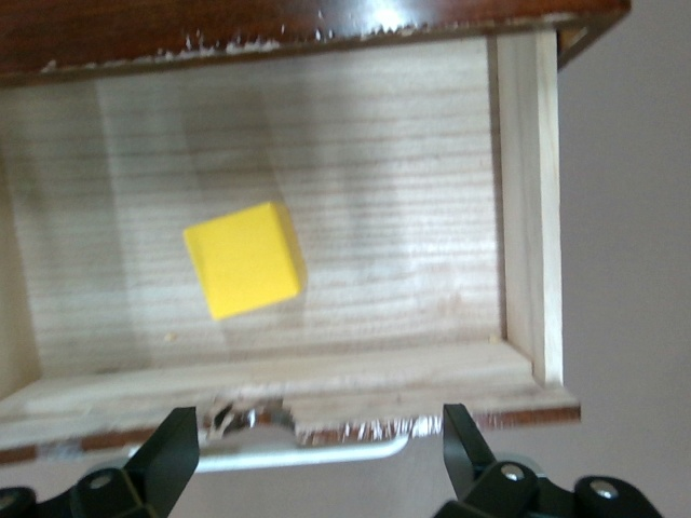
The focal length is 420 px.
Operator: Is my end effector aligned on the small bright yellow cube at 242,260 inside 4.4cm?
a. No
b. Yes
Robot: a
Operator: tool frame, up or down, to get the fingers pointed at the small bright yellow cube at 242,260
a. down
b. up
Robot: b
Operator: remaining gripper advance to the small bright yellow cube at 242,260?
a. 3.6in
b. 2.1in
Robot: b
